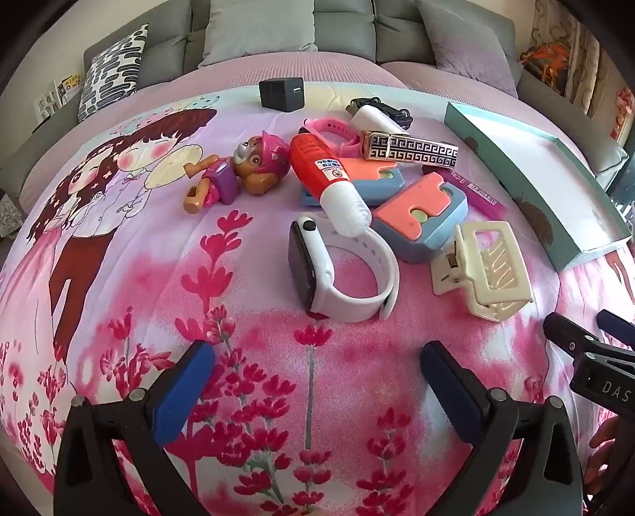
distance camera to the point at 428,213 (centimetres): 13
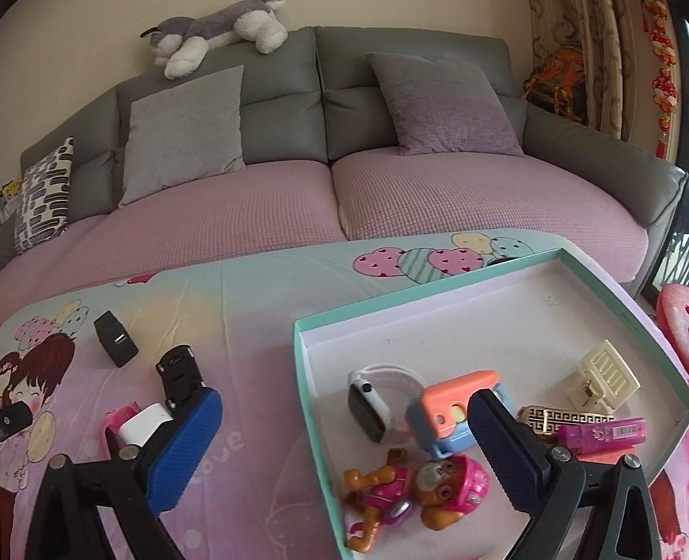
distance camera to the point at 189,234 (centimetres): 45
